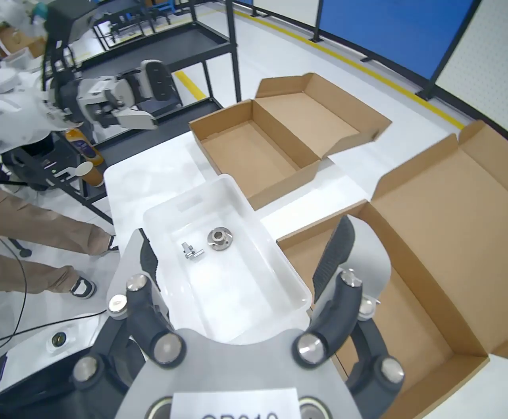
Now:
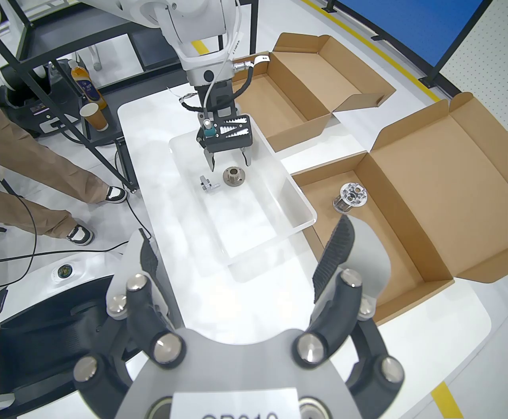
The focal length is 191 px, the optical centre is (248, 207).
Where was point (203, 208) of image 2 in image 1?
[186, 280]
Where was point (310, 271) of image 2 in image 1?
hidden
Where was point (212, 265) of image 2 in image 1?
hidden
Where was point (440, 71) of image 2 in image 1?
[436, 83]
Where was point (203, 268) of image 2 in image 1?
hidden
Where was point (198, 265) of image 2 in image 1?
hidden
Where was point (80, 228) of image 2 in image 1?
[82, 281]
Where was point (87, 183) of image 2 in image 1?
[90, 236]
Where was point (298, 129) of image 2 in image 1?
[285, 181]
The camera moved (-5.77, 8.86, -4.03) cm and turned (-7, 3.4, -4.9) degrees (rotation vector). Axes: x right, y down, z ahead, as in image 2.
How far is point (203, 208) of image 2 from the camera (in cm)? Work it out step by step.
In image 1: (186, 280)
Lens distortion: small
Without the rotation = (186, 280) rotated by (7, -3.4, 4.9) degrees = (171, 250)
Shift in y = 250 - 208 = 42 px
Pixels from centre = 250 - 207 = 43 px
Depth = (focal length * move down - pixels from centre * move ahead) / shift = (191 * 8.86 - 43 * (-4.03)) / 42 = (1692.26 - (-173.29)) / 42 = 1865.55 / 42 = 44.4 cm
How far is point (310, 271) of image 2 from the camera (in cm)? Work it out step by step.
In image 1: hidden, so can't triangulate
Depth by eye ≈ 39.9 cm
